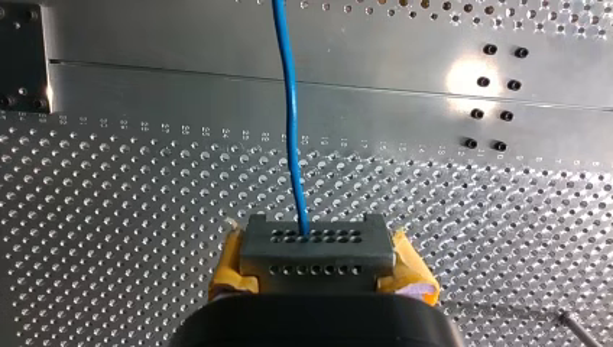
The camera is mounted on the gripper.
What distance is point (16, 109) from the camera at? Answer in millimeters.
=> 423
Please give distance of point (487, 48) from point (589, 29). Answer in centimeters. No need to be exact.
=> 10
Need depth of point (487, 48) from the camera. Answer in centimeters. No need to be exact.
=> 41
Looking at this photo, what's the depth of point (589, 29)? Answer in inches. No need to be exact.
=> 16
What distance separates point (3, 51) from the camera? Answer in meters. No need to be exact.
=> 0.41
